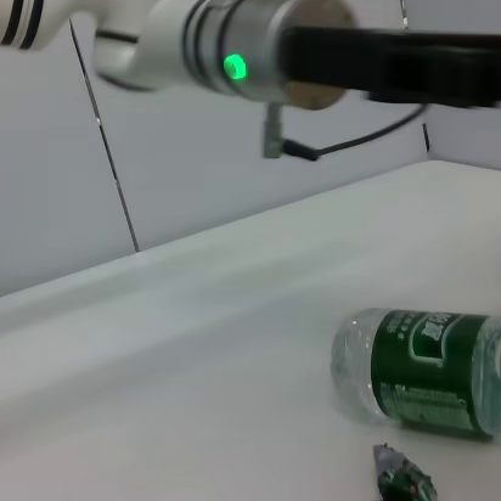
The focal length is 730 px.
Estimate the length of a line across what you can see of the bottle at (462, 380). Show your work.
True size: about 6.7 cm
Edge pixels: (458, 437), (468, 314)
Size in the image = sqrt((468 - 458)^2 + (437 - 314)^2) = 123 px
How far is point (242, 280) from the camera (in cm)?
69.8
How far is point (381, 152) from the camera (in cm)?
95.2
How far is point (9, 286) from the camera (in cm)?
86.6
